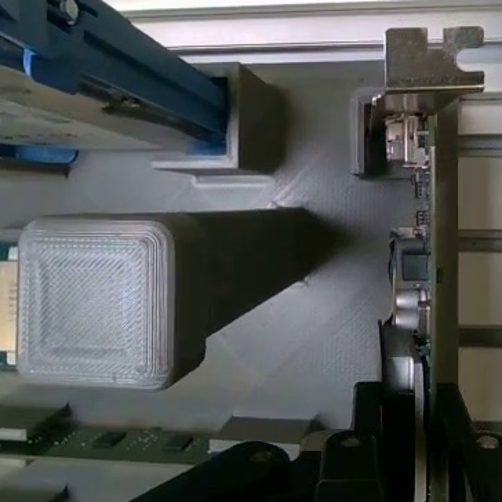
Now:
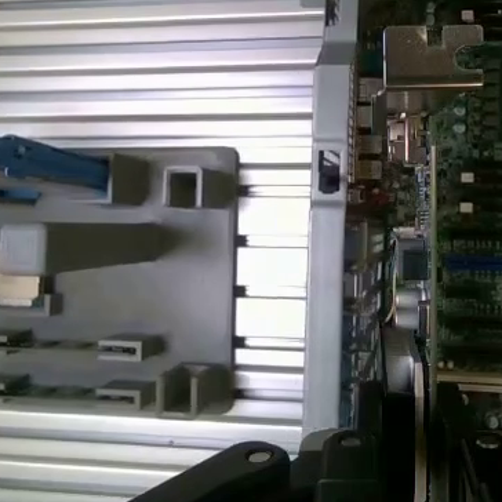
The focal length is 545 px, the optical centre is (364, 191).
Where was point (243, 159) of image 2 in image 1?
hidden
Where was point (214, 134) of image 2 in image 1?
hidden
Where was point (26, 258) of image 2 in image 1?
[110, 337]
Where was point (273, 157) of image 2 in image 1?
out of view
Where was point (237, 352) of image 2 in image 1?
hidden
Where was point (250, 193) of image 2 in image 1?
[483, 150]
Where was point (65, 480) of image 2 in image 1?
out of view
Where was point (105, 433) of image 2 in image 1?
out of view
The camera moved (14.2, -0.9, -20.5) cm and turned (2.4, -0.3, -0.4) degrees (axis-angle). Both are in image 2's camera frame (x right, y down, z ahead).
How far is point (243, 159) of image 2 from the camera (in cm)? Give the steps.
Same point in image 1: hidden, so can't triangulate
Estimated depth ≈ 43.5 cm
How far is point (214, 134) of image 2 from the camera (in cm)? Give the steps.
Same point in image 1: hidden, so can't triangulate
Estimated depth ≈ 43.9 cm
